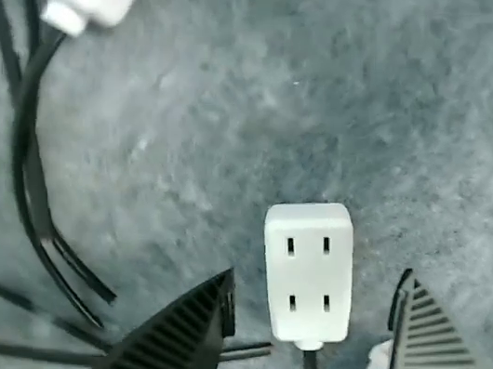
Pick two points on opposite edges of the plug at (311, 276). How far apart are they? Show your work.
Physical size ≈ 2.9 cm
Endpoints: (266, 276), (352, 276)
Apparent size = 352 - 266 = 86 px
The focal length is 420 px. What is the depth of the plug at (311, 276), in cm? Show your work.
Depth = focal length × physical size / apparent size = 420 × 2.9 / 86 = 14.2 cm
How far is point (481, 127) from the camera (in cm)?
14.4
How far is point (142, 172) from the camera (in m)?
0.156
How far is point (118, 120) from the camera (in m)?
0.151
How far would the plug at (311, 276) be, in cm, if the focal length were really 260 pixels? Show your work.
Depth = focal length × physical size / apparent size = 260 × 2.9 / 86 = 8.8 cm
